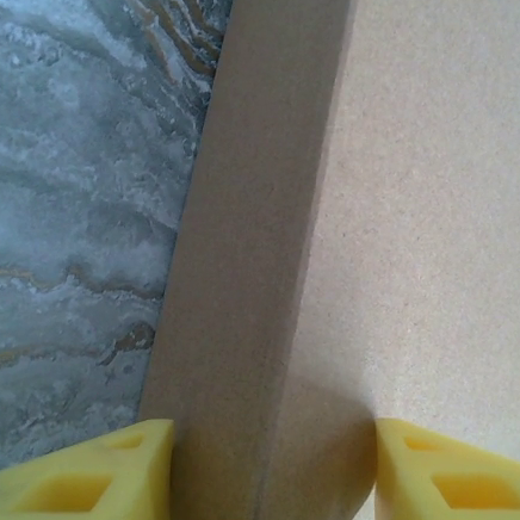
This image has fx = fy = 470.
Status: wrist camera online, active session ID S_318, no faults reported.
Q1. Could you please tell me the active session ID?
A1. It is S_318.

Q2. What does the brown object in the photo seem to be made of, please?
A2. It seems to be made of cardboard.

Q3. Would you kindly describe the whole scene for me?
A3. Two yellow gripper fingers reach in from the bottom corners of the photo, on either side of a plain brown, box-like object with a straight edge. To the left is a grey, marble-patterned surface with some brownish veins.

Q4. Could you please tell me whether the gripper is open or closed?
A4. The gripper is open, with its two fingers apart.

Q5. relative position of the box @ (439, 224) wrt fingertips in gripper coords
A5. The fingertips need to go 3.9 cm to the right, 3.4 cm up and 3.5 cm forward.

